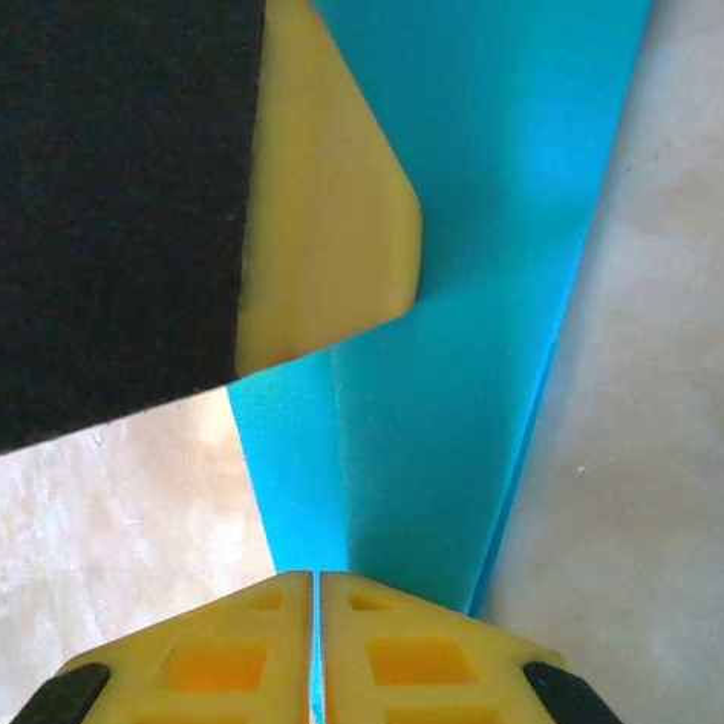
1. Gripper-to-partly teal paper sheet at [384, 440] alignment offset, please. Answer in cm. Reply in plain English.
The sideways and vertical offset from the gripper's axis to the partly teal paper sheet at [384, 440] is 0.9 centimetres to the right and 2.7 centimetres up.
2. How far away does the partly teal paper sheet at [384, 440] sit from the point where this was shot (cm)? Reply in plain English.
The z-distance from the camera to the partly teal paper sheet at [384, 440] is 8.6 centimetres.
